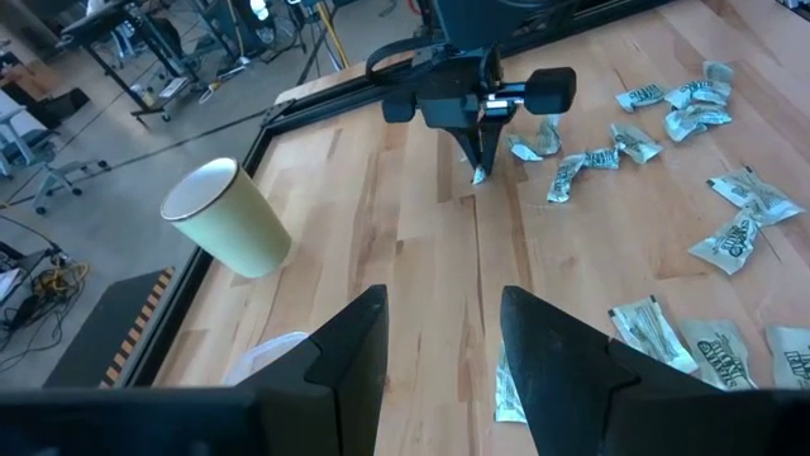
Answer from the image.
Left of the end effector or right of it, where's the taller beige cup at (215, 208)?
Left
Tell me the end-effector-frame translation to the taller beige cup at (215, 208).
Left 20.4 cm, down 6.2 cm, forward 29.5 cm
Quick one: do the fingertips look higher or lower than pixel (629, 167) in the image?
Lower
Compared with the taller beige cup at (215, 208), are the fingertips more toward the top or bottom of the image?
Bottom
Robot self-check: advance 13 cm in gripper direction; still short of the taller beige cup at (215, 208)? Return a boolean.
True
